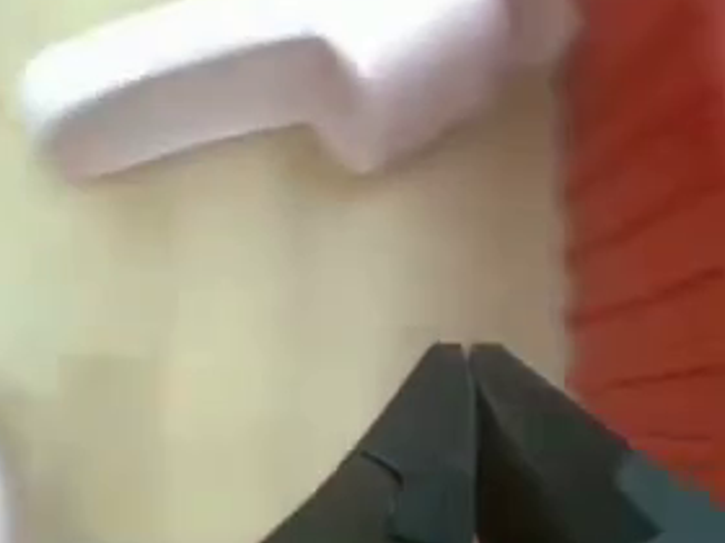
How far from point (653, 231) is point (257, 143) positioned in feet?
0.634

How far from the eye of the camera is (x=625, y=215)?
1.146 ft

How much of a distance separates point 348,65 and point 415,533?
29.0cm

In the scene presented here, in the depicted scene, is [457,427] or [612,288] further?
[612,288]

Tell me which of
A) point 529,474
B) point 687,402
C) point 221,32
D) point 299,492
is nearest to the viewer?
point 529,474

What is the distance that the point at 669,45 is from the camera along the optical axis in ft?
1.000

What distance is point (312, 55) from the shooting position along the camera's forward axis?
34.6cm

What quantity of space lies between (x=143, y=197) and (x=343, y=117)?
0.101 metres

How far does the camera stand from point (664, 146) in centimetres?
31.1

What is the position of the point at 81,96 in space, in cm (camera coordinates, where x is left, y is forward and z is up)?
(10.8, 32.8, 6.8)

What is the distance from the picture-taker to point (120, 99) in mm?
337

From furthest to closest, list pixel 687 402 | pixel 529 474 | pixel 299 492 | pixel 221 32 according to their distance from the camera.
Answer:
pixel 299 492
pixel 221 32
pixel 687 402
pixel 529 474

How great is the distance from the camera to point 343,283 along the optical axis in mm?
407

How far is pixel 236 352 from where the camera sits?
0.392 meters

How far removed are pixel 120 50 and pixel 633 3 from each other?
207 millimetres

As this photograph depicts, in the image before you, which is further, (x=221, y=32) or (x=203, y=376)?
(x=203, y=376)

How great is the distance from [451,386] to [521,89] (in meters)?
0.378

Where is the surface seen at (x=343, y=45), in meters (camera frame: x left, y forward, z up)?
(0.007, 0.328, 0.089)

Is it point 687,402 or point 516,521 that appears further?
point 687,402

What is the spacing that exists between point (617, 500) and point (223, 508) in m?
0.335

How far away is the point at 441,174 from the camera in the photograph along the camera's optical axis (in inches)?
16.77

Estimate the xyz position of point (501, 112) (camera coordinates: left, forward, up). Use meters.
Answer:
(-0.073, 0.438, 0.084)

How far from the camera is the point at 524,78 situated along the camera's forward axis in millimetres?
445
